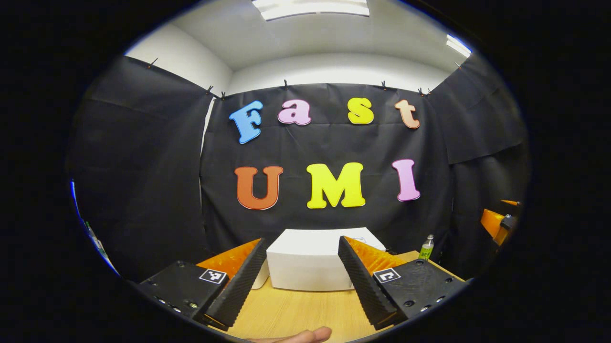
[request] Is the spot at (272, 235) more than 200 centimeters from where the picture was taken? (yes/no)
[reply] no
[request] Compute the depth of the spot at (318, 271) in camera coordinates. (Unit: cm) Answer in a sentence.
[reply] Measured from the camera, the spot at (318, 271) is 40.1 centimeters away.
[request] is the spot at (208, 272) further away than 3 centimeters from cam
(yes/no)
[reply] yes
